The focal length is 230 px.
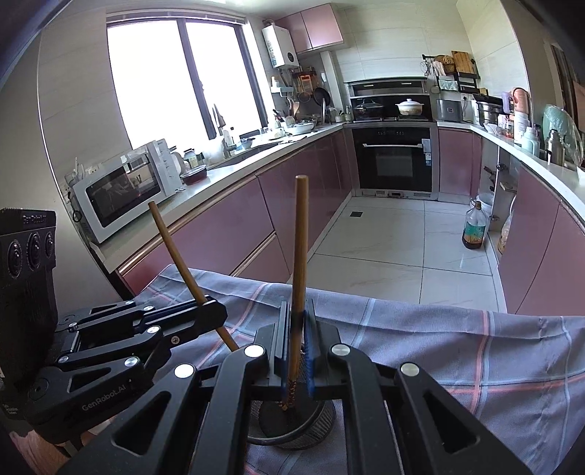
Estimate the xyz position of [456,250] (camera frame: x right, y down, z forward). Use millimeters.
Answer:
(1148, -16, 1289)

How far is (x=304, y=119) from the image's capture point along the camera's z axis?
2.059 meters

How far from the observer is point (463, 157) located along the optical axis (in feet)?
4.788

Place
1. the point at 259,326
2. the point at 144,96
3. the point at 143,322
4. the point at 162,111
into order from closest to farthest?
the point at 143,322 → the point at 259,326 → the point at 144,96 → the point at 162,111

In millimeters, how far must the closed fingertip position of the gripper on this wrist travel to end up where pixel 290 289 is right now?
211

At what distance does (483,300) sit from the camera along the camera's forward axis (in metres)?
0.920

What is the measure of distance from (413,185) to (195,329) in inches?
90.39

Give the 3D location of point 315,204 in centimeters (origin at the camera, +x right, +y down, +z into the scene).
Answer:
(15.6, -34.6, 158.2)

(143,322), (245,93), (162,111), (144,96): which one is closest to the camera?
(143,322)

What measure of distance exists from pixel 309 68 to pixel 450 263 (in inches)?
99.84

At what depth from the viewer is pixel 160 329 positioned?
100mm

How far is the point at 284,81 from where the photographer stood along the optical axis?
1863mm

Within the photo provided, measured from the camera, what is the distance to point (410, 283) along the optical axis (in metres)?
1.205

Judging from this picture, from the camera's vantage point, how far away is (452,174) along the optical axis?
63.87 inches

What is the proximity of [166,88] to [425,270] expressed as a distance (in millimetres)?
2128

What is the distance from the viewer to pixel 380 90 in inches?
71.94

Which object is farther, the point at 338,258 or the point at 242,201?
the point at 338,258

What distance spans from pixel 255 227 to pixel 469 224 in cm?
140.9

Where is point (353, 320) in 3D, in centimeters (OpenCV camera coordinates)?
(7.5, 8.7, 27.1)

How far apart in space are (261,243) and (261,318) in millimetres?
793

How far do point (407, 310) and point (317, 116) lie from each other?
8.073 ft

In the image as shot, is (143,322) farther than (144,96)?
No

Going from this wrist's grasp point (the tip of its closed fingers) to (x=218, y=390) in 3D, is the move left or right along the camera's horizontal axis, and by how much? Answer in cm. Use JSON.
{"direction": "left", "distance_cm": 2.4}

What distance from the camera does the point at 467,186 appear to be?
1.596 metres

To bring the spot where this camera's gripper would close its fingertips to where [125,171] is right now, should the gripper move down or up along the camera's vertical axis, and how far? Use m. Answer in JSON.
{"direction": "up", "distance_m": 0.333}

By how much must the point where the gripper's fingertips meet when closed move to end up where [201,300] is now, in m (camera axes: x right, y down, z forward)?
(-0.061, -0.006, 0.004)

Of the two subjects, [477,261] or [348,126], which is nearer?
[477,261]
